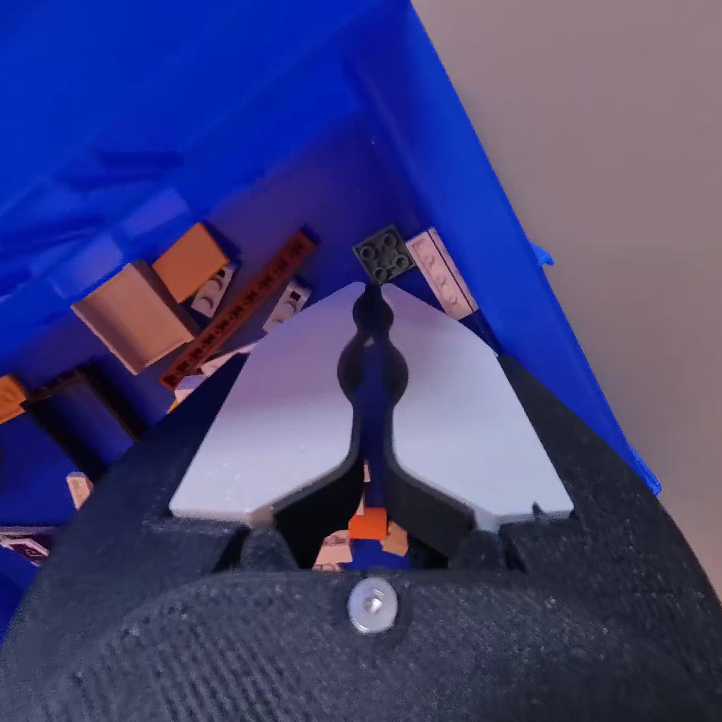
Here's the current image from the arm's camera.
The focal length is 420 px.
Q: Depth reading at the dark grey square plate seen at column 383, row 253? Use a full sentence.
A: In this image, the depth of the dark grey square plate seen at column 383, row 253 is roughly 0.135 m.
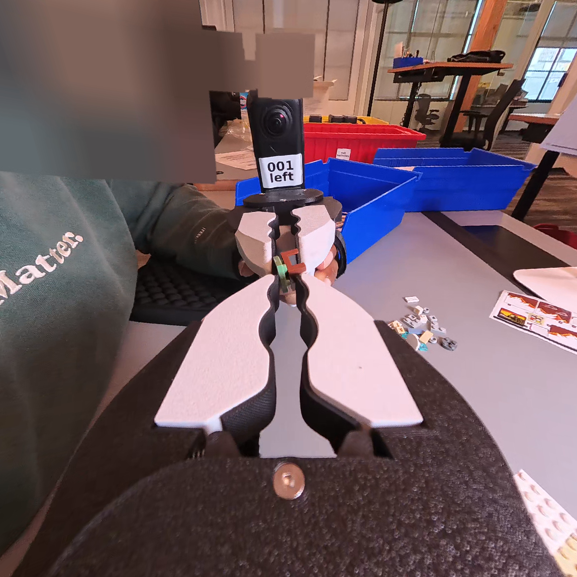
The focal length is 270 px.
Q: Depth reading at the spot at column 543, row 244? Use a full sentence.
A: In this image, the depth of the spot at column 543, row 244 is roughly 0.500 m.
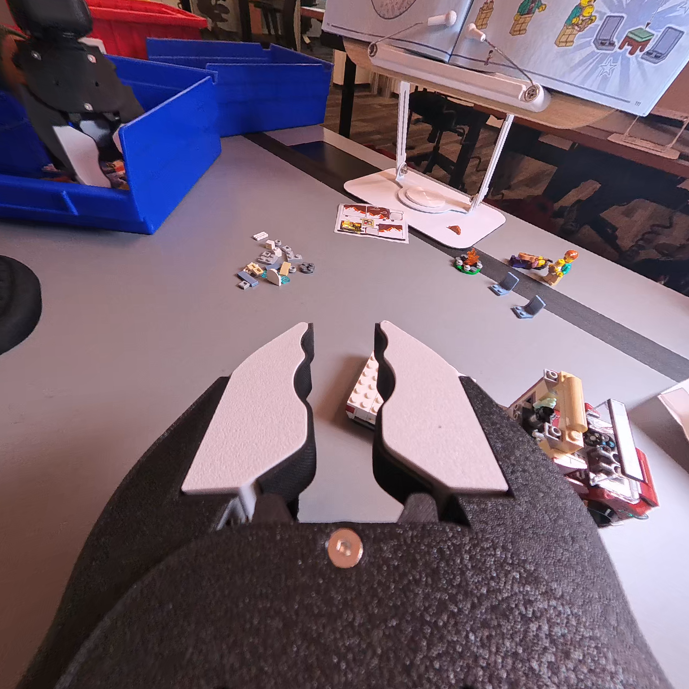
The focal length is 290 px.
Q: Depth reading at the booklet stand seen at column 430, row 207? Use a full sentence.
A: In this image, the depth of the booklet stand seen at column 430, row 207 is roughly 0.434 m.
